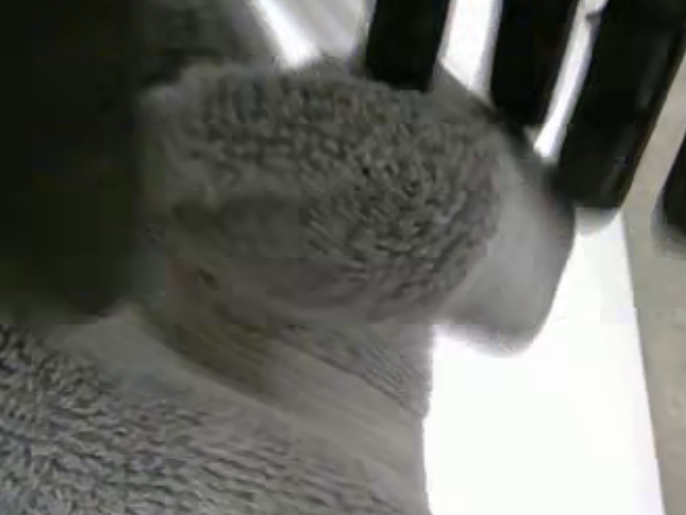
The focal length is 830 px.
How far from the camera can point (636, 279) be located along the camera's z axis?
72.9cm

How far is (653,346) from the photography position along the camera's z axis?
0.695 metres

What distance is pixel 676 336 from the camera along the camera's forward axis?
68.8 cm

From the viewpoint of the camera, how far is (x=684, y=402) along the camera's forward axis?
660 mm

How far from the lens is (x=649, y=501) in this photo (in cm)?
60.3

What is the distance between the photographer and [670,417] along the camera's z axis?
0.661m
